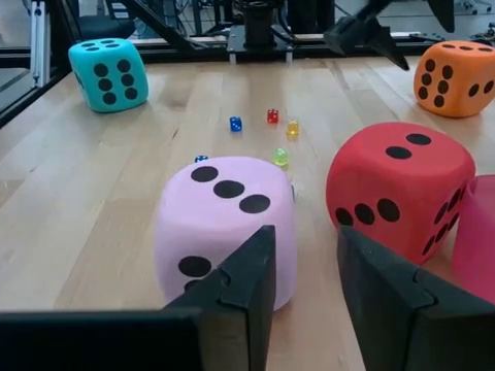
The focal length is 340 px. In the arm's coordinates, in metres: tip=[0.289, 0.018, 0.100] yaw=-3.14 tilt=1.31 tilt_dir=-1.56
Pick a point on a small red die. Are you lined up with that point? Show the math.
Small red die: pixel (272, 112)
Going straight down, the gripper lands: below the image
Offset right in the image ≈ -0.022 m
Offset up in the image ≈ 0.326 m
Image right, in the arm's axes = (cos(yaw), sin(yaw)) = (cos(-3.14), sin(-3.14)) = (-1.000, -0.002)
Image up, in the arm's axes = (-sin(yaw), cos(yaw)) = (0.002, -1.000)
Move = offset right · image right + offset up · image up = -0.022 · (-1.000, -0.002) + 0.326 · (0.002, -1.000) = (0.023, -0.326) m
Target = tip + move = (0.289, 0.018) + (0.023, -0.326) = (0.312, -0.308) m
Distance to move = √(0.023² + (-0.326)²) = 0.327 m
Lined up (within 0.02 m)? 0.327 ≥ 0.02, so no
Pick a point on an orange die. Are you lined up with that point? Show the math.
Orange die: pixel (458, 78)
Going straight down, the gripper lands: below the image
Offset right in the image ≈ 0.211 m
Offset up in the image ≈ 0.339 m
Image right, in the arm's axes = (cos(yaw), sin(yaw)) = (cos(-3.14), sin(-3.14)) = (-1.000, -0.002)
Image up, in the arm's axes = (-sin(yaw), cos(yaw)) = (0.002, -1.000)
Move = offset right · image right + offset up · image up = 0.211 · (-1.000, -0.002) + 0.339 · (0.002, -1.000) = (-0.210, -0.339) m
Target = tip + move = (0.289, 0.018) + (-0.210, -0.339) = (0.079, -0.321) m
Distance to move = √((-0.210)² + (-0.339)²) = 0.399 m
Lined up (within 0.02 m)? 0.399 ≥ 0.02, so no
